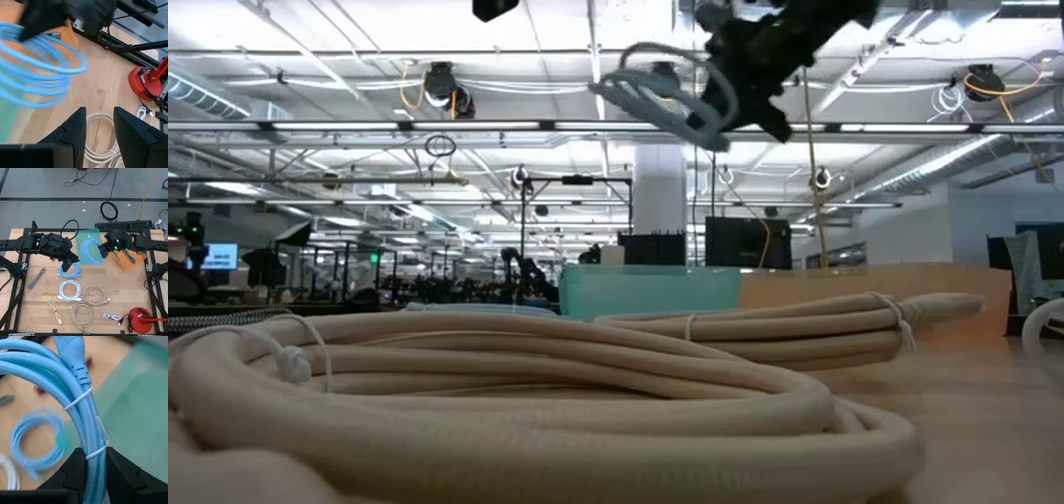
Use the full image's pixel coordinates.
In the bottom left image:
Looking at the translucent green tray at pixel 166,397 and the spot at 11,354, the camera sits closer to the spot at 11,354.
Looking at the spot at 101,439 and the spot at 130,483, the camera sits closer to the spot at 130,483.
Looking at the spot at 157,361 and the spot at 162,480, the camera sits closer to the spot at 162,480.
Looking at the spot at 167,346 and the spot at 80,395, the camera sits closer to the spot at 80,395.
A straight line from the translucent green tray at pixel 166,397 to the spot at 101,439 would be 0.291 meters long.
